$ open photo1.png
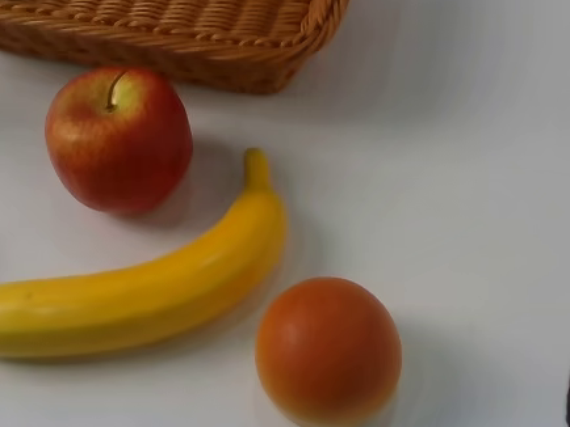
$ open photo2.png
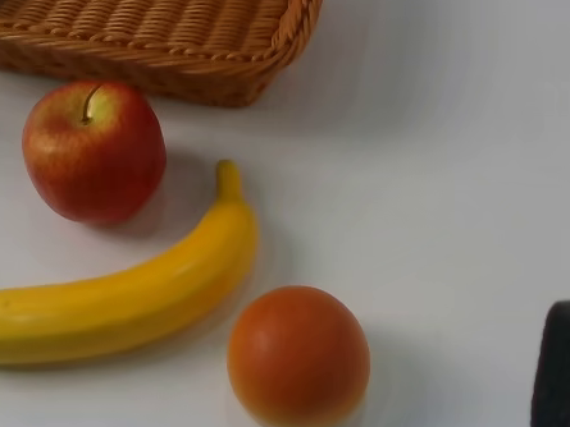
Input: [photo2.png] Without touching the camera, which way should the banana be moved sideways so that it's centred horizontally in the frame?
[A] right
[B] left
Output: [A] right
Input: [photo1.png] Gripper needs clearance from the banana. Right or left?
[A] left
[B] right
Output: [B] right
